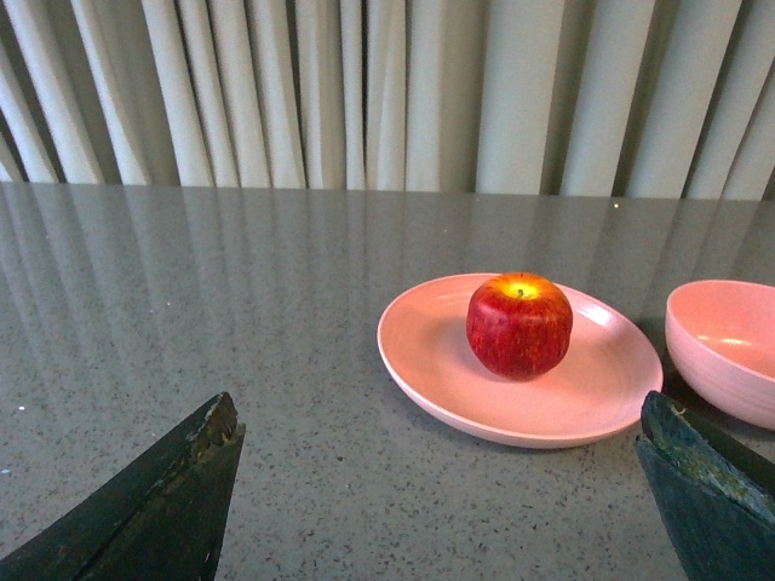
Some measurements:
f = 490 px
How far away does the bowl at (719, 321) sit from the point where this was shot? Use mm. It's about 370mm away.
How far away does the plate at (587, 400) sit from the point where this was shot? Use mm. It's about 319mm away.
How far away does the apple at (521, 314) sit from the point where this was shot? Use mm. It's about 302mm away.
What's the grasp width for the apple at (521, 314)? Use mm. About 68mm, judging by the image.
